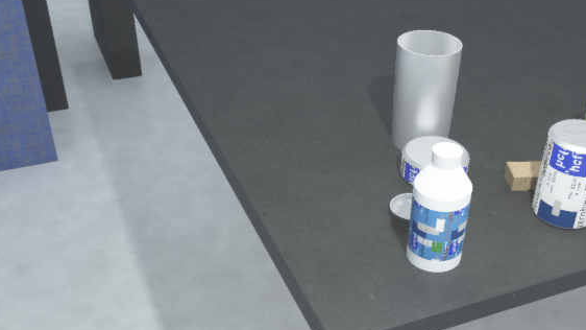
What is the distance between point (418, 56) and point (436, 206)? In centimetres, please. 25
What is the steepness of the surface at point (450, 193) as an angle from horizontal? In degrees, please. 57
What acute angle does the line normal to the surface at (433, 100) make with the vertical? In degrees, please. 89
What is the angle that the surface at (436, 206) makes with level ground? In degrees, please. 90
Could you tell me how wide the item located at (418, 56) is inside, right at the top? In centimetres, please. 8
